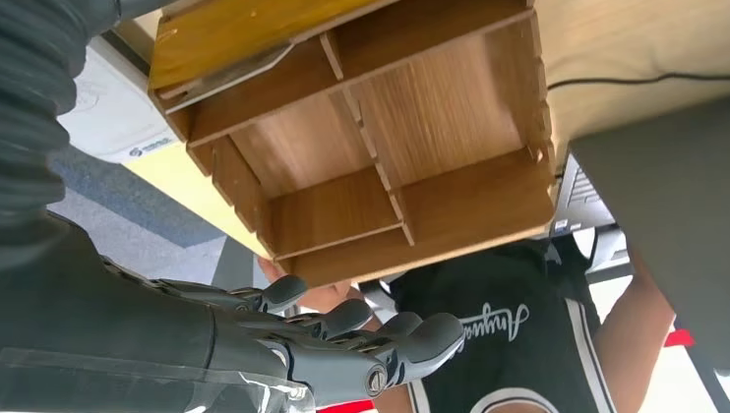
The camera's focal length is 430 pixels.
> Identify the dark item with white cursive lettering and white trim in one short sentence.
It is a sleeveless jersey worn by a person.
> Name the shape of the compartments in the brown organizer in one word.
Rectangular
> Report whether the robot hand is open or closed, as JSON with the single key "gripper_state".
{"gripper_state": "open"}
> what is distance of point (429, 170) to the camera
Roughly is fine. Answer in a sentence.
As far as I can tell, point (429, 170) is 301 mm from the camera.
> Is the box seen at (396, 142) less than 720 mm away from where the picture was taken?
yep
